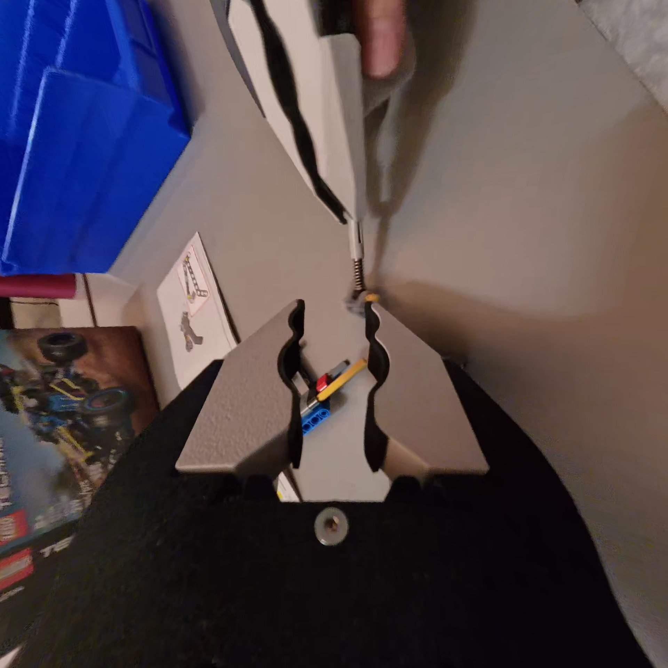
Depth of pixel (510, 167) from the viewer in m?
=> Approximately 0.130 metres
Depth of pixel (593, 7) from the viewer in m?
=> Approximately 0.168 metres
Depth of pixel (90, 312) from the viewer in m?
=> Approximately 0.465 metres
Depth of pixel (16, 203) from the viewer in m?
=> Approximately 0.261 metres
Depth of pixel (436, 376) from the viewer in m?
=> Approximately 0.088 metres
